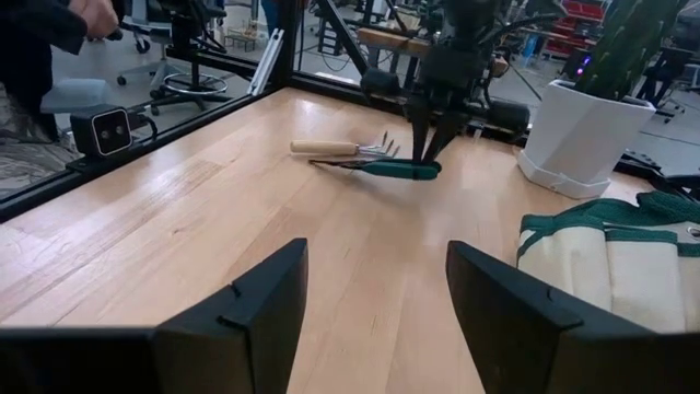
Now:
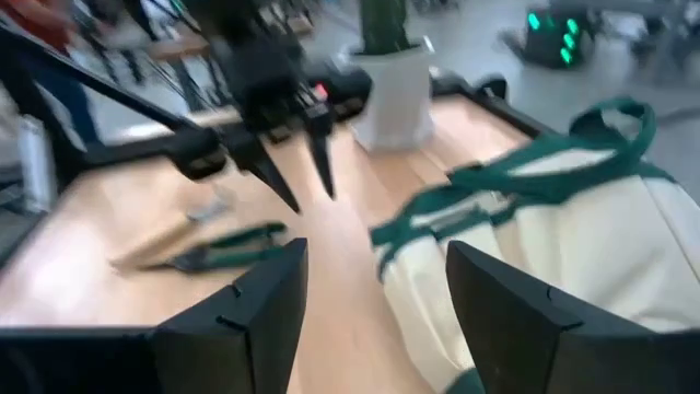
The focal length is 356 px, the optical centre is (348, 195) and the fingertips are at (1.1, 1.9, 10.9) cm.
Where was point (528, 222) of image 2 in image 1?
out of view
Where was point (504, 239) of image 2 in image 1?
[682, 268]
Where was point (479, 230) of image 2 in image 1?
[658, 246]
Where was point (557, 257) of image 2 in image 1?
out of view
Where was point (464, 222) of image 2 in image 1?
[643, 235]
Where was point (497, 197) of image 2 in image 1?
[691, 233]
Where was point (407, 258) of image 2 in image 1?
[568, 238]
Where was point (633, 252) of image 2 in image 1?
out of view
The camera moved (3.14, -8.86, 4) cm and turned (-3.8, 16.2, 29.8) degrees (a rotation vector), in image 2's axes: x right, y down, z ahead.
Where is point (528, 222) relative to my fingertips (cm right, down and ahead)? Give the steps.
Same point in image 1: out of view, so can't triangulate
Depth ≈ 21.6 cm
Right of the camera ≈ 11.1 cm
Down from the camera ≈ 1.7 cm
From the fingertips = (right, down, depth) − fingertips = (11.1, 1.7, 21.6) − (1.1, 1.9, 10.9) = (10.0, -0.2, 10.7) cm
Would closing now pinch that exact spot? no
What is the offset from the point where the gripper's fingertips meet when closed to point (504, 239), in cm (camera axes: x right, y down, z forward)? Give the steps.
Same point in image 1: (682, 268)
Lens distortion: small
With the camera's turn undone = (682, 268) rotated by (3.8, -16.2, -29.8) degrees = (521, 113)
Parallax in y = 113 − 239 = -126 px
Pixels from centre = 113 − 195 = -82 px
Depth = (focal length × move down − pixels from centre × move ahead) ÷ parallax = (356 × (-8.86) − (-82) × 4) ÷ (-126) = (-3154.16 − (-328)) ÷ (-126) = -2826.16 ÷ (-126) = 22.4 cm
Right of the camera = (x − centre x) × depth ÷ focal length = (504 − 348) × 22.4 ÷ 356 = 9.8 cm
Down from the camera = (y − centre y) × depth ÷ focal length = (239 − 195) × 22.4 ÷ 356 = 2.8 cm
From the fingertips = (right, down, depth) − fingertips = (9.8, 2.8, 22.4) − (1.1, 1.9, 10.9) = (8.7, 0.9, 11.5) cm
Would closing now pinch that exact spot? no
